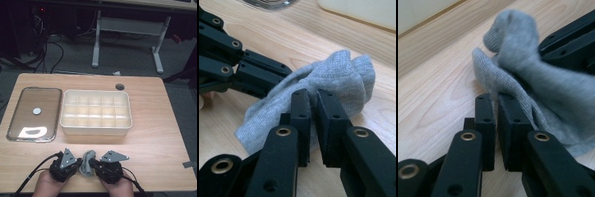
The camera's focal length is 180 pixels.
The estimated depth of pixel (492,35) from the camera is 0.108 m.
In the real scene, the cloth near (549,94) and pixel (429,120) are separated by 0.079 m, point to point.
The camera depth at the cloth near (549,94) is 0.086 m.
Taking depth into account, pixel (492,35) and pixel (497,76) are 0.034 m apart.
The distance between the lens and pixel (583,158) is 0.109 m.
